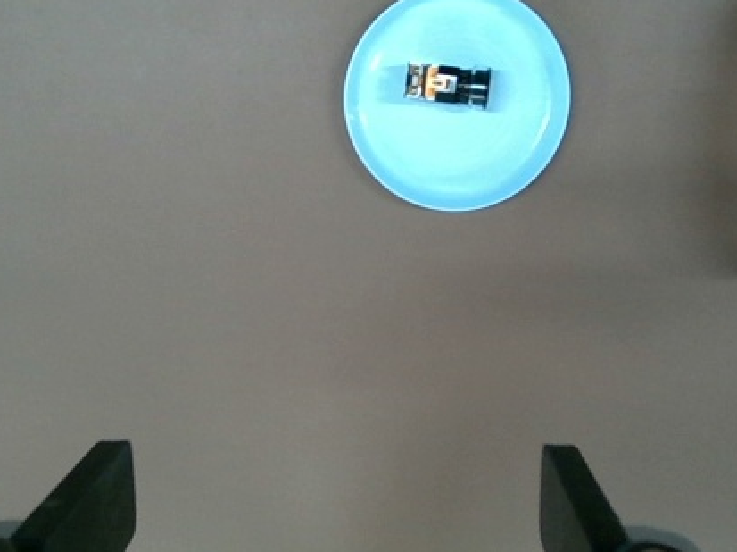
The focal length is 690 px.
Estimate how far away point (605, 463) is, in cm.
64.4
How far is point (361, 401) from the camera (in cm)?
64.2
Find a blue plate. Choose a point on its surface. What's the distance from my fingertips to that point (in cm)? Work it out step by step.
Where the fingertips would meet: at (336, 483), depth ≈ 16.4 cm
Blue plate: at (443, 156), depth ≈ 59.3 cm
Ahead = object depth - fingertip depth = 59.3 - 16.4 = 42.9 cm
Right of the fingertips ≈ 6.4 cm
Down from the fingertips ≈ -11.9 cm
Straight-line distance = sqrt(ahead^2 + right^2 + down^2) = sqrt(42.9^2 + 6.4^2 + (-11.9)^2) = 45.0 cm
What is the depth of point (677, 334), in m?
0.619
